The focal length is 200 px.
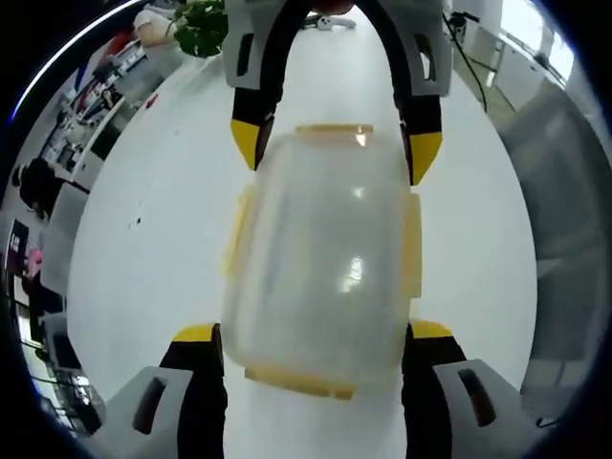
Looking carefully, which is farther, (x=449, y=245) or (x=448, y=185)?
(x=448, y=185)

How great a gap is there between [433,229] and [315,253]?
0.123 metres

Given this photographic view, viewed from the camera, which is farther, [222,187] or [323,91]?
[323,91]

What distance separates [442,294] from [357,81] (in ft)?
1.115

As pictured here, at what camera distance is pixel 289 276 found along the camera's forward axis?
138 mm

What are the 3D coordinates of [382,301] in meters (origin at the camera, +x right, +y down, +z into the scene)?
(0.046, 0.046, 0.119)

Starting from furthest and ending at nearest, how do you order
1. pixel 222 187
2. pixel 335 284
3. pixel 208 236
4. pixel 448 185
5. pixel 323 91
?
pixel 323 91
pixel 222 187
pixel 208 236
pixel 448 185
pixel 335 284

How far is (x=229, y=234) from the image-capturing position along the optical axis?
0.210 meters

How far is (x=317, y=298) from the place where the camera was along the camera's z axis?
5.05 inches

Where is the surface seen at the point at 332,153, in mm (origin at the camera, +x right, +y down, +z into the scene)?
(19, -68, 171)

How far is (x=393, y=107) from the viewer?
0.238 meters

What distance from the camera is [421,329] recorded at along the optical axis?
0.273ft

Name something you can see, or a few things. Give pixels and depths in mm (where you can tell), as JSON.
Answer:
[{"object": "white table", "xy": [153, 239], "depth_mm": 235}, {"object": "clear container", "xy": [325, 259]}]

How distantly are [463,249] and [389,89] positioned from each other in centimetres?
26.8

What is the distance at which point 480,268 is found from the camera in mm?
149

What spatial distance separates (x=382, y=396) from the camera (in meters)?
0.127

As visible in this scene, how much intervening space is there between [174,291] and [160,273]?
0.041 meters

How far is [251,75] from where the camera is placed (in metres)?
0.085
